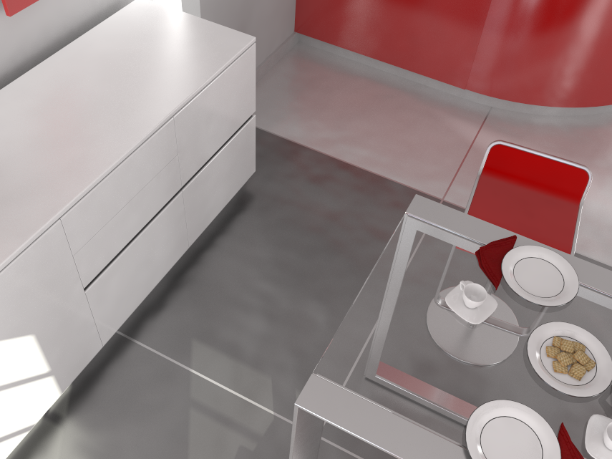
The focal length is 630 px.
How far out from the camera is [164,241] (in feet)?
8.85

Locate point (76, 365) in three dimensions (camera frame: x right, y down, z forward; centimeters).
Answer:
(-88, 52, 244)

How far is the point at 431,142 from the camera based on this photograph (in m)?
3.69

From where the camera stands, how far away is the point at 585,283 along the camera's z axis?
177cm

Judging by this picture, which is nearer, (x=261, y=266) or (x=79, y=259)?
(x=79, y=259)

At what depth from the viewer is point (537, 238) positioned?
223 cm

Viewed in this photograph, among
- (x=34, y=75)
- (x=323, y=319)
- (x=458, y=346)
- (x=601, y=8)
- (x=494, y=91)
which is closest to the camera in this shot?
(x=458, y=346)

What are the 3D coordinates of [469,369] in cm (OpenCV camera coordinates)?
(41, 34, 157)

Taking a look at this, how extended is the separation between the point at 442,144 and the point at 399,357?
2.33 m

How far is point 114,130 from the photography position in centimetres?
226

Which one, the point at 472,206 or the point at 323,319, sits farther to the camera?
the point at 323,319

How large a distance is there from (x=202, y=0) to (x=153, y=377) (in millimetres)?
1801

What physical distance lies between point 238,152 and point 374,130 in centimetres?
104

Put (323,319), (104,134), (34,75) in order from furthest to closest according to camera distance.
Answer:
1. (323,319)
2. (34,75)
3. (104,134)

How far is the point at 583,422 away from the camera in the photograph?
1487 millimetres

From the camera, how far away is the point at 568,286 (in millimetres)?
1744

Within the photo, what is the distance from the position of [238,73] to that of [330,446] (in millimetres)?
1568

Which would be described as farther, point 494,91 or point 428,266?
point 494,91

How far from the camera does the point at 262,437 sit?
246 centimetres

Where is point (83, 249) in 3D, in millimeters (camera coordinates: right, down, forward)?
(-760, 68, 2181)

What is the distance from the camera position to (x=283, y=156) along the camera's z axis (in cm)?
353

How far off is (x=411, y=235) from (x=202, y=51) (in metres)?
1.30

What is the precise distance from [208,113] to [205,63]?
20 centimetres
